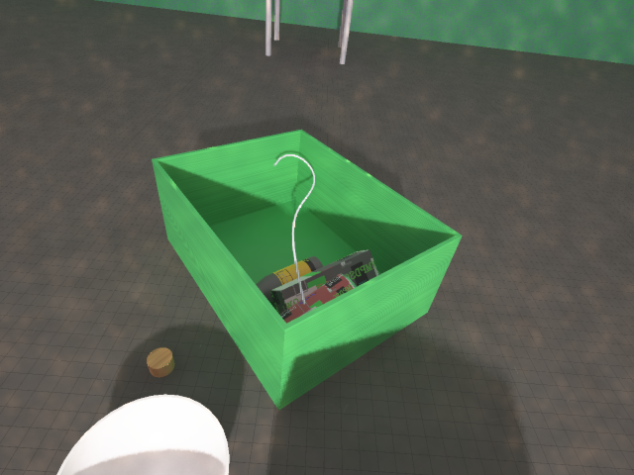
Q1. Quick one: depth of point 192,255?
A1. 582 mm

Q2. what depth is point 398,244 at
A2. 621 mm

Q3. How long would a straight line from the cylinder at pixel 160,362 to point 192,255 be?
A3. 169 mm

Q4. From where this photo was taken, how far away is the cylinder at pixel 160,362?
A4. 483 mm

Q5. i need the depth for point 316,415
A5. 471 mm

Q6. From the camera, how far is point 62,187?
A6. 799 mm

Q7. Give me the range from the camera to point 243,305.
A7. 450 mm

